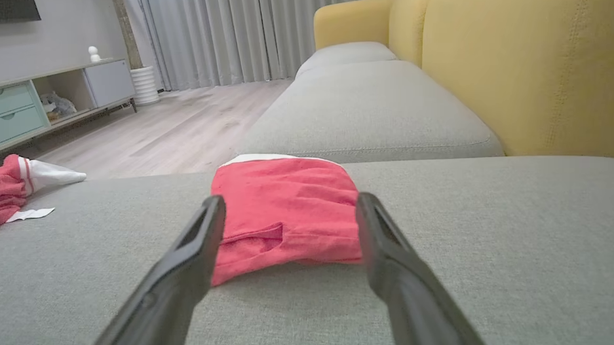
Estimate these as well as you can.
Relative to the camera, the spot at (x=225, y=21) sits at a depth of 359.5 centimeters.
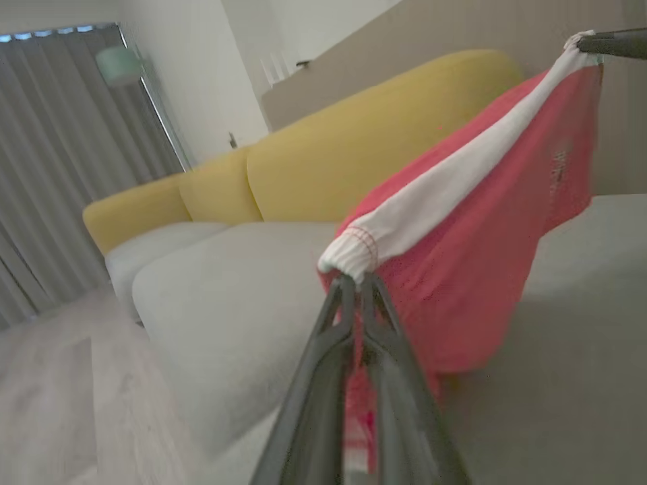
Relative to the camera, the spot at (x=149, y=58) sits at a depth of 284.3 centimeters.
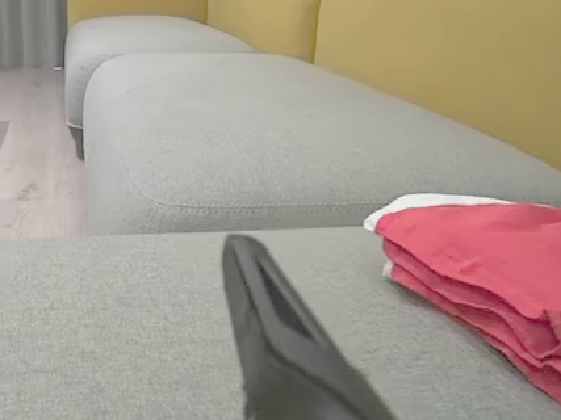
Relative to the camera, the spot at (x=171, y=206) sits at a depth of 69.8 centimeters.
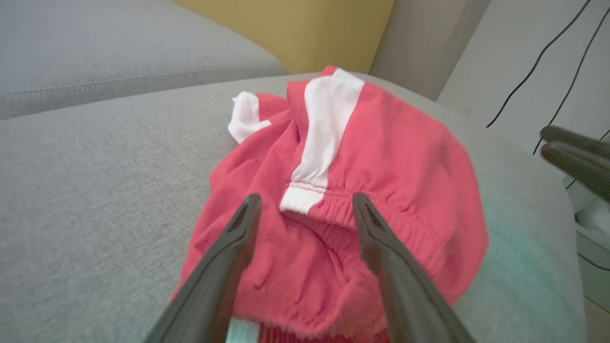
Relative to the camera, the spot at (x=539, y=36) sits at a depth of 62.7 centimeters.
